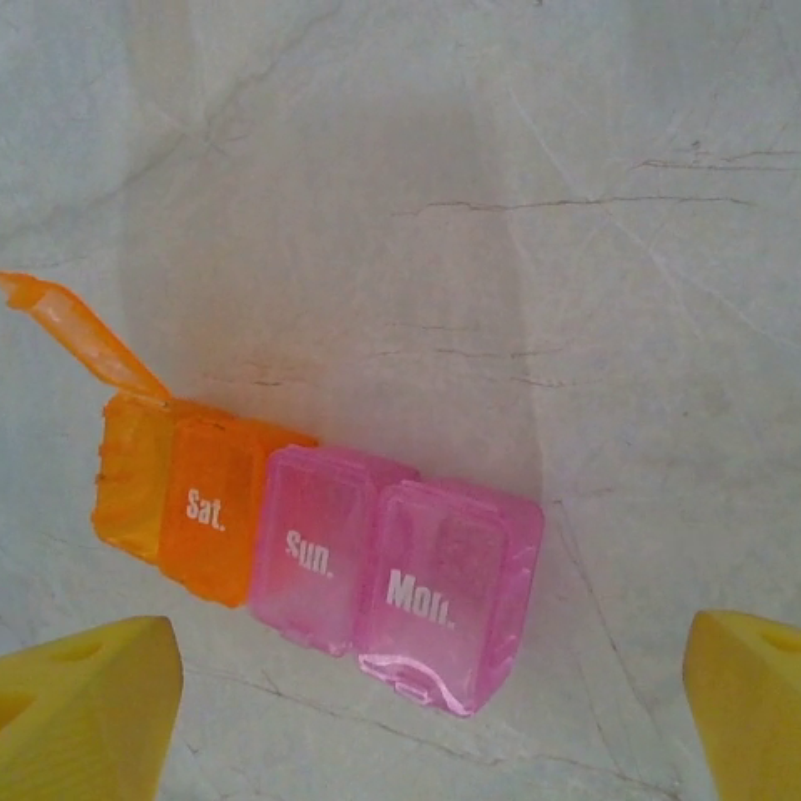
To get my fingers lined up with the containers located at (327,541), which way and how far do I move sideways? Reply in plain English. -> It's 0.020 m left.
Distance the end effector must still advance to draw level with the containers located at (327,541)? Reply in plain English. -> Roughly 0.038 m ahead of the tips.
